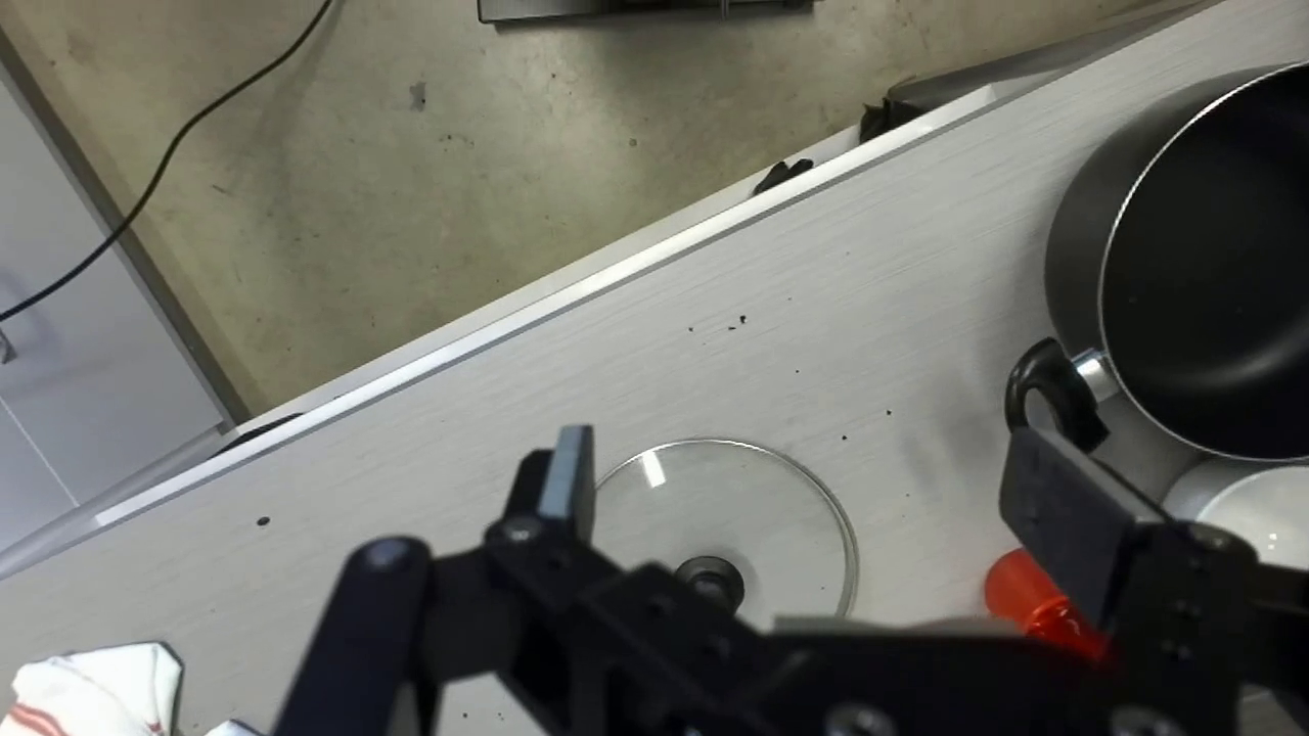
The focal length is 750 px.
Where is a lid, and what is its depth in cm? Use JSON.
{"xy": [738, 524], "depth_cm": 63.4}
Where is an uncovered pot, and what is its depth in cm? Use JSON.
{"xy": [1206, 276], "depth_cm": 55.4}
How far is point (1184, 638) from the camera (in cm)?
8.7
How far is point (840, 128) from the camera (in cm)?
144.5
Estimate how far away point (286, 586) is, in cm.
68.6
